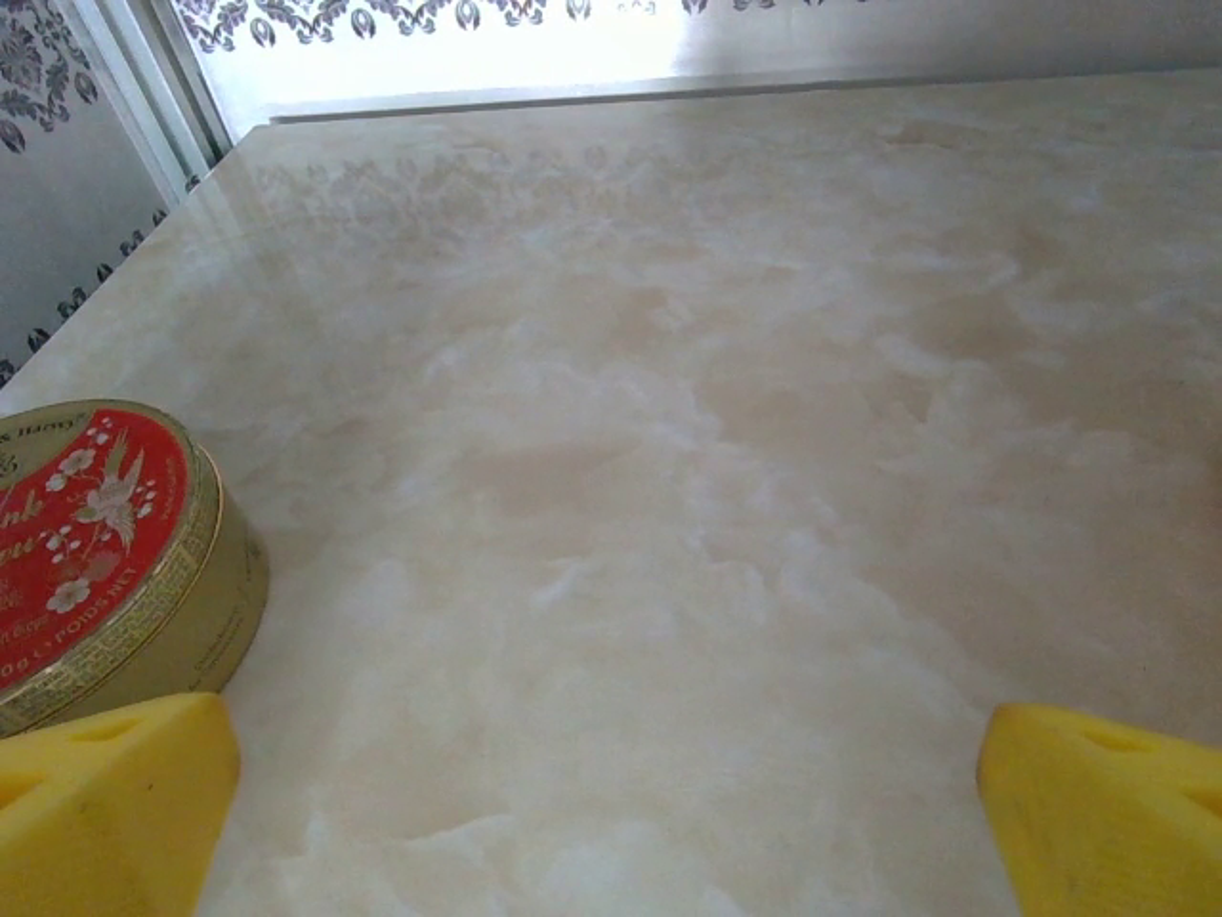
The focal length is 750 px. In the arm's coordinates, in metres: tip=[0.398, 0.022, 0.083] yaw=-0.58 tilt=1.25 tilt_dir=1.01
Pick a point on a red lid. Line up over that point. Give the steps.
Red lid: pixel (105, 562)
Where the gripper would land: (628, 901)
Offset right in the image ≈ -0.112 m
Offset up in the image ≈ 0.058 m
Image right, in the arm's axes = (cos(yaw), sin(yaw)) = (cos(-0.58), sin(-0.58)) = (0.836, -0.548)
Image up, in the arm's axes = (-sin(yaw), cos(yaw)) = (0.548, 0.836)
Move = offset right · image right + offset up · image up = -0.112 · (0.836, -0.548) + 0.058 · (0.548, 0.836) = (-0.062, 0.110) m
Target = tip + move = (0.398, 0.022) + (-0.062, 0.110) = (0.336, 0.132) m
Length of the move = √((-0.062)² + 0.110²) = 0.126 m
Lined up before the move (within 0.02 m)? 0.126 ≥ 0.02, so no
